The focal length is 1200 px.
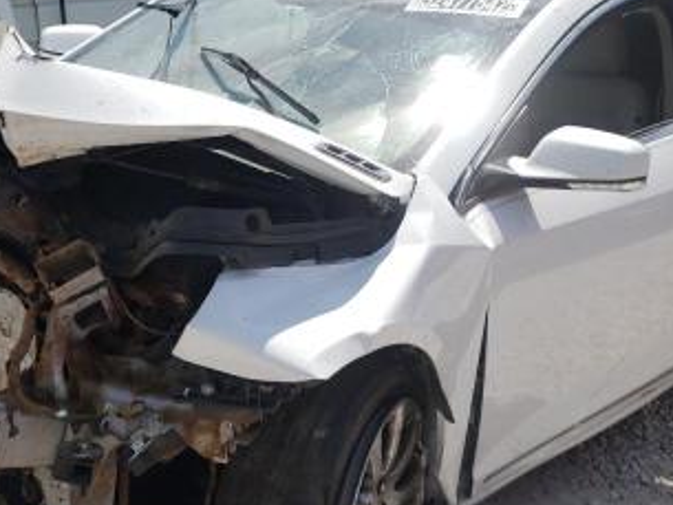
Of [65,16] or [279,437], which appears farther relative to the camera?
[65,16]

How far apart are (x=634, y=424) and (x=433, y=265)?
1911 millimetres

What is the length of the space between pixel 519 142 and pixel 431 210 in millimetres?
498

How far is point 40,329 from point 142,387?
0.26m

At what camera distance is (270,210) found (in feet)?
8.99

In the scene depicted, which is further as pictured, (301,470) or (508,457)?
(508,457)

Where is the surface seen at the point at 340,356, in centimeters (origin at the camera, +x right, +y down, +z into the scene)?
(1, 21, 244)

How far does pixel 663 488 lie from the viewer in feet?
12.9

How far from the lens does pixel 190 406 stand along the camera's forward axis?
2538 millimetres

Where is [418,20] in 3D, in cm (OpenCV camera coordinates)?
(23, -66, 343)

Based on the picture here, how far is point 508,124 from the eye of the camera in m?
3.13

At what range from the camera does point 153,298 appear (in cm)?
270

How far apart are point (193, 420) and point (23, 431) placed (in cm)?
36

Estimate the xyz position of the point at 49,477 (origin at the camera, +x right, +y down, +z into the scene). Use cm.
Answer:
(-63, 49, 262)

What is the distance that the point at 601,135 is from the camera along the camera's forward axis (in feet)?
9.86

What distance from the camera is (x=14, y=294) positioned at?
8.74 feet

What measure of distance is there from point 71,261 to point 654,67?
6.69 ft

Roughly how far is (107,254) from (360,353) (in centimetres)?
63

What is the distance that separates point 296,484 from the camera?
264cm

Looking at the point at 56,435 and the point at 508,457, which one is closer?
the point at 56,435

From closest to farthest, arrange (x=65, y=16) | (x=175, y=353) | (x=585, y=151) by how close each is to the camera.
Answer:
(x=175, y=353) → (x=585, y=151) → (x=65, y=16)

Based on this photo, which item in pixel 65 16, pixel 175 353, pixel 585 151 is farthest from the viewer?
pixel 65 16

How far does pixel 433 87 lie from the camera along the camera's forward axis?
318 cm
